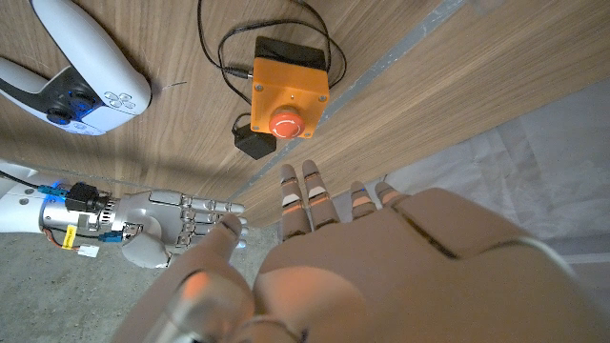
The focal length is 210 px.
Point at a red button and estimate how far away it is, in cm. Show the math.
Location: (287, 124)
Edges: (270, 125), (304, 125)
Size in pixels = 304 - 270 = 34 px
Real size: about 3.7 cm
Depth = focal length * real size / size in pixels = 210 * 3.7 / 34 = 22.9 cm
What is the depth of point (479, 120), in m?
0.355
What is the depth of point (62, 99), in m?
0.233
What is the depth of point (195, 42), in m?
0.231
